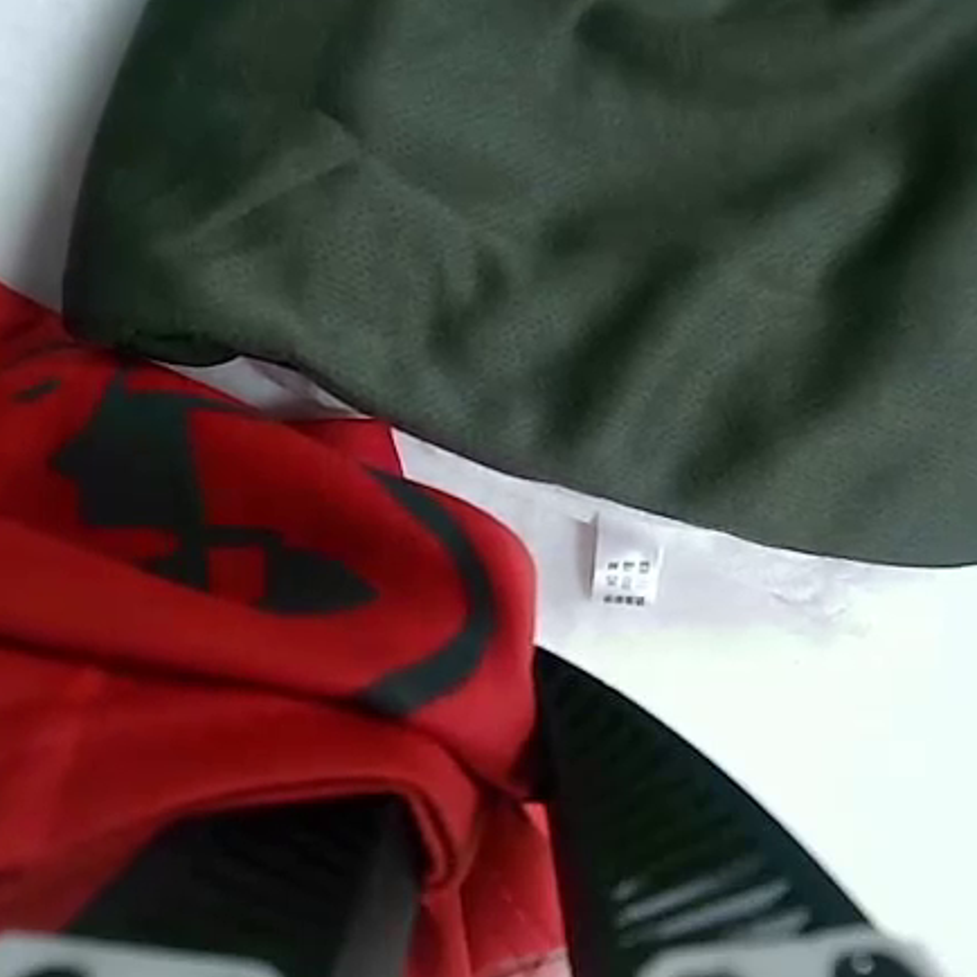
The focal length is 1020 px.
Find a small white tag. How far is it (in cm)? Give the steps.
Pixel: (626, 548)
Opposite edges: (594, 559), (659, 564)
Size in pixels = sqrt((659 - 594)^2 + (564 - 559)^2) = 65 px
Real size: about 1.3 cm
Distance from the camera = focal length * real size / size in pixels = 1020 * 1.3 / 65 = 20.4 cm
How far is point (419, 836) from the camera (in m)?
0.11
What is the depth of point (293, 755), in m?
0.10
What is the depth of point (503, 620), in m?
0.12
